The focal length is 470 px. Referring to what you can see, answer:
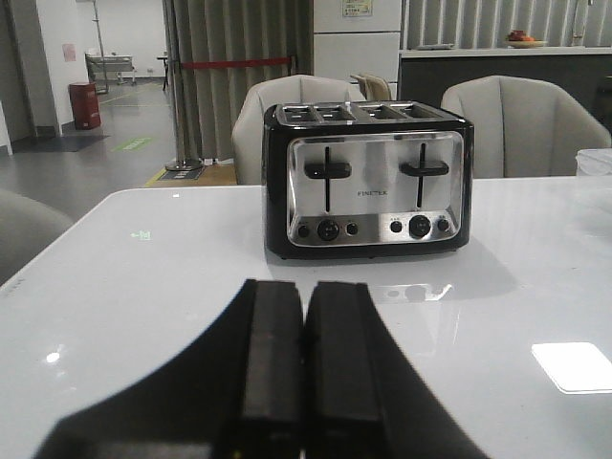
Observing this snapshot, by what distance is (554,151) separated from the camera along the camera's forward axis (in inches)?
57.24

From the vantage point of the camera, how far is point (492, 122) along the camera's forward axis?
1488 mm

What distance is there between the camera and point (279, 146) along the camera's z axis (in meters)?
0.549

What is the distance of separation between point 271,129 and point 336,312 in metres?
0.472

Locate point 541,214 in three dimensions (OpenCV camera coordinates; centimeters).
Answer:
(37.4, 1.0, 75.2)

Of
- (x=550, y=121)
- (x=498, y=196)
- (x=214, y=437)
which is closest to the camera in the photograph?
(x=214, y=437)

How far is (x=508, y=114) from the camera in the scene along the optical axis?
1496mm

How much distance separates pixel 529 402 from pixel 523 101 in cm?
131.9

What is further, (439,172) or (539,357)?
(439,172)

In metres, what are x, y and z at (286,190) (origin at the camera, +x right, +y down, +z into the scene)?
(-0.024, -0.021, 0.562)

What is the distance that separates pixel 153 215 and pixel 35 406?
1.424ft

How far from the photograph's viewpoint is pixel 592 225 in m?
0.704

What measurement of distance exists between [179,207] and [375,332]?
2.504 ft

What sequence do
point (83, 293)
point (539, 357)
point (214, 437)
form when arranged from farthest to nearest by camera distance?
point (83, 293), point (539, 357), point (214, 437)

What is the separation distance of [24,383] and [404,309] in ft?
1.169

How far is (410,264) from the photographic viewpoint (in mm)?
594

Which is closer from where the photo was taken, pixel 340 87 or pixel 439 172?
pixel 439 172

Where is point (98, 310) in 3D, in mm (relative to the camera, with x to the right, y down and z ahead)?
(-224, 110, 507)

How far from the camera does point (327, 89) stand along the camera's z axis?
1642 mm

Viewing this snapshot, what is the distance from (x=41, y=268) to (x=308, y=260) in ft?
1.122

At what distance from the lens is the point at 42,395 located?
38.5cm

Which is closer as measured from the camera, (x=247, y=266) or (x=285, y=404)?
(x=285, y=404)

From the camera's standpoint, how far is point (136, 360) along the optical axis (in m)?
0.425
